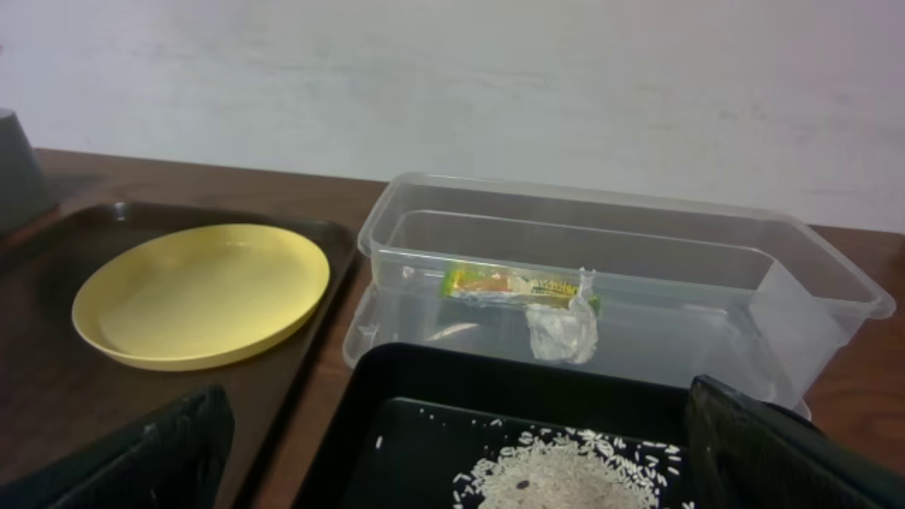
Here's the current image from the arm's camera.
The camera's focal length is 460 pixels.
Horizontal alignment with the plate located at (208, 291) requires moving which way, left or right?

left

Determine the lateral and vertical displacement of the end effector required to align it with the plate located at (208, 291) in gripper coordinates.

left 200 millimetres, down 115 millimetres

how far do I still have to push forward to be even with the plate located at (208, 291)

around 257 millimetres

